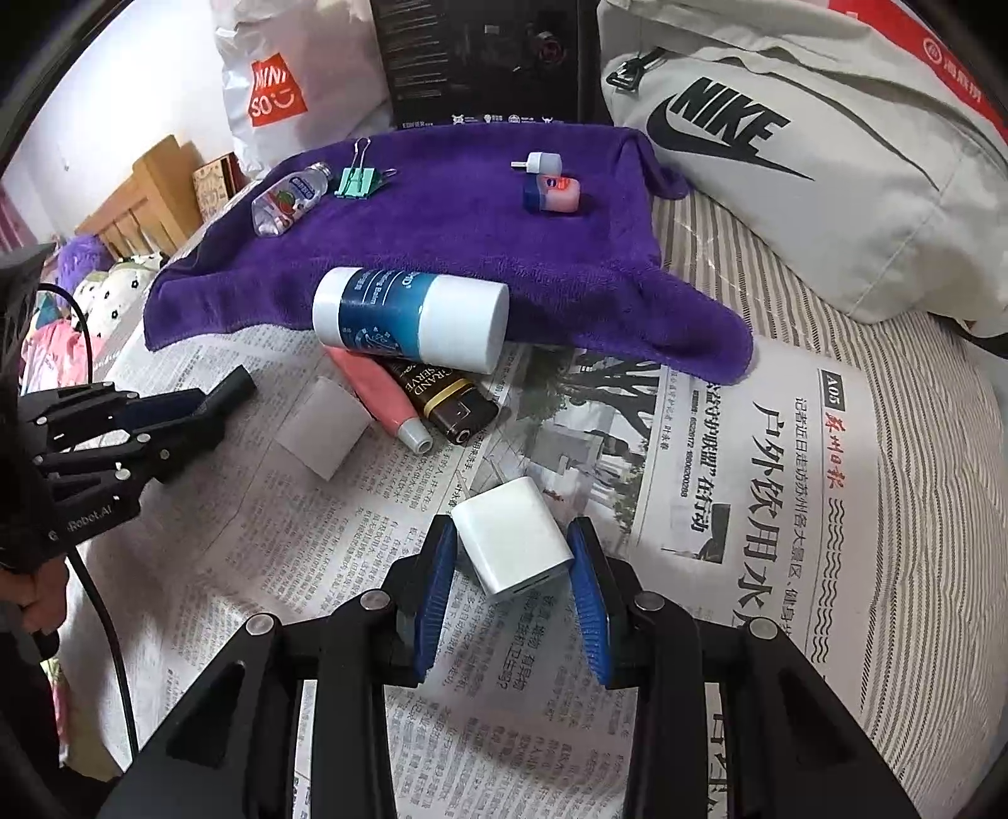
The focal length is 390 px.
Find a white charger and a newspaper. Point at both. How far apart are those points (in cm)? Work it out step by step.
White charger: at (516, 547), depth: about 10.2 cm
Newspaper: at (691, 482), depth: about 13.3 cm
Difference across the image: about 6.7 cm
Depth difference = 13.3 - 10.2 = 3.1 cm
Distance = sqrt(difference across the image^2 + depth difference^2) = sqrt(6.7^2 + 3.1^2) = 7.4 cm
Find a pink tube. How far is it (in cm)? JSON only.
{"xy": [376, 388], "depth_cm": 15.2}
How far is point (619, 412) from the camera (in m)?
0.149
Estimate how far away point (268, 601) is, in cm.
11.6
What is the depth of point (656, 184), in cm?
22.8
